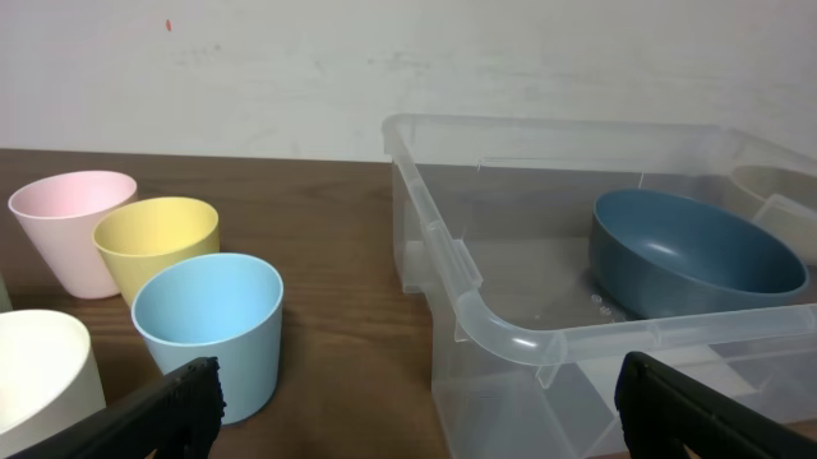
What's the straight-line gap from fingertip to the container at (501, 180), in centimeters? No need to be exact. Digits only.
35
Give the distance from the end effector fingertips to the dark blue bowl at (684, 260). I need it in centimeters. No need to be exact. Digits only.
43
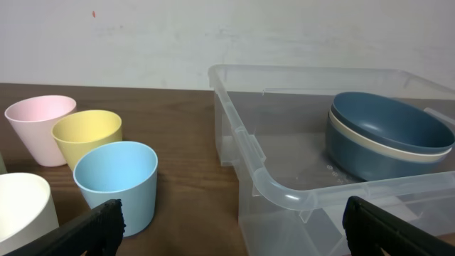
What's the straight-line gap from fingertip to the dark blue bowl at (386, 120), in centimeters? No need to be exact. Digits only.
43
Give the distance from the end effector fingertips to the container at (274, 99). I need it in centimeters. No need to be exact. Digits only.
34
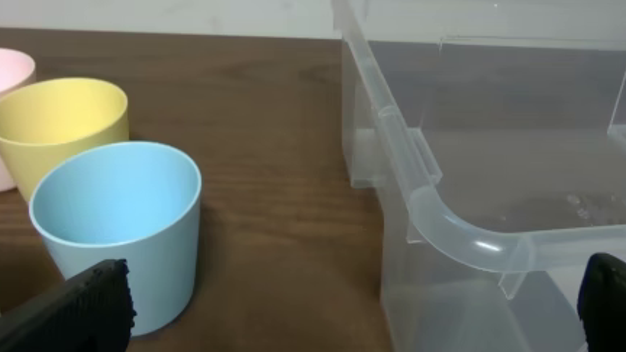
What's the straight-line gap from fingertip to the container at (544, 151), in centimeters? No need to be exact. Digits only.
39
Give the distance from the end effector fingertips to the small yellow cup at (55, 119). I need it in centimeters. No need to be exact. Digits only.
29
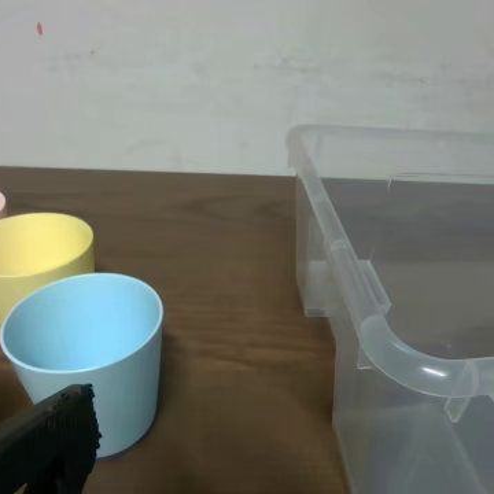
What's the straight-line gap from fingertip to the container at (485, 281), in centimeters? No need to be exact. Digits only.
38
Give the distance from the end effector fingertips to the small yellow cup at (25, 251). I need it in centimeters. No need to be exact. Digits only.
29
